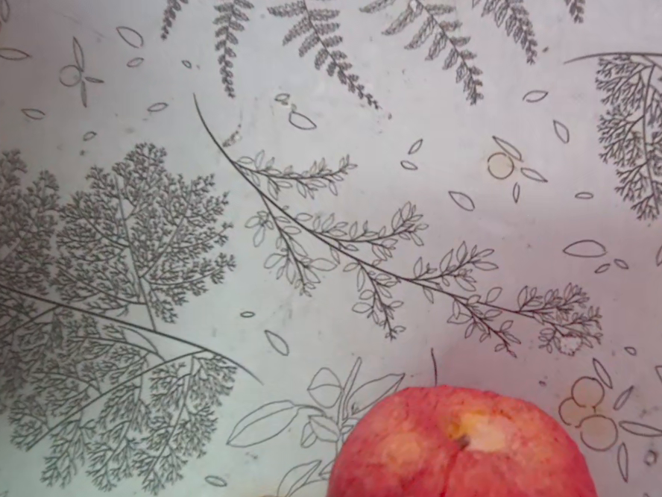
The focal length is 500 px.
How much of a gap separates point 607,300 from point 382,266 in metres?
0.061

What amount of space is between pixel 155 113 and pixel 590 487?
0.151 meters

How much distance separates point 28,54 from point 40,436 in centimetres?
10.6

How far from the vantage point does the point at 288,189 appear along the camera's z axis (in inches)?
5.99

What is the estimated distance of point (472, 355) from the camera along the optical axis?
127mm

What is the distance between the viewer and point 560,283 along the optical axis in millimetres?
123

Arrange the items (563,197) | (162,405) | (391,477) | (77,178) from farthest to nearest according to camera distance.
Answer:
1. (77,178)
2. (162,405)
3. (563,197)
4. (391,477)

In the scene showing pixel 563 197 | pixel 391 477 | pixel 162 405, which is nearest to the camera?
pixel 391 477

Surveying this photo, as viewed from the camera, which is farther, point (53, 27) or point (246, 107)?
point (53, 27)

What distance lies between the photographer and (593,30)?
133 mm

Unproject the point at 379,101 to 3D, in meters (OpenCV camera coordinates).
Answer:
(0.016, -0.039, 0.149)

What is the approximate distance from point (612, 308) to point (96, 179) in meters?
0.150

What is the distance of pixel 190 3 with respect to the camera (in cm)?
17.4

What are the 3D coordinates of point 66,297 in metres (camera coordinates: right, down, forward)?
(-0.070, 0.014, 0.166)

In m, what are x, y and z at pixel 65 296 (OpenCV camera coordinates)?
(-0.070, 0.014, 0.166)

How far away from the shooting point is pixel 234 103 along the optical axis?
163mm

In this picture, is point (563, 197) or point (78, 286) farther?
point (78, 286)

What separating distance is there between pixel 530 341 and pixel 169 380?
0.323 feet

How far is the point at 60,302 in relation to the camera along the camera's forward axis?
0.166 metres

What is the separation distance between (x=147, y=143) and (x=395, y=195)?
0.244ft

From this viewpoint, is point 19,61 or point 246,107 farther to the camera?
point 19,61

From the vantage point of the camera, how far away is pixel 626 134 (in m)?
0.125

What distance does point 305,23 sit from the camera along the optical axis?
0.528 feet
